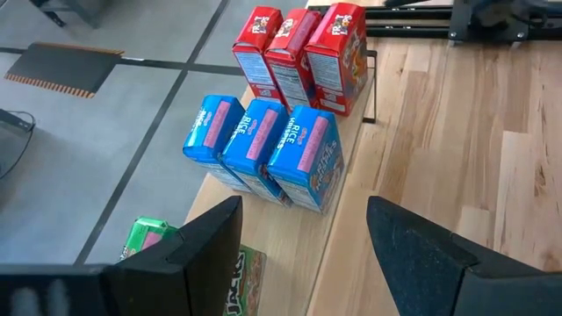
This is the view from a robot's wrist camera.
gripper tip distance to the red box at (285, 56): 10 inches.
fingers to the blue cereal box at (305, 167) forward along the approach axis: 5 inches.
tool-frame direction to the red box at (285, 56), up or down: Up.
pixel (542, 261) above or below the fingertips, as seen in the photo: Below.
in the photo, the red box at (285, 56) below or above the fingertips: Above.
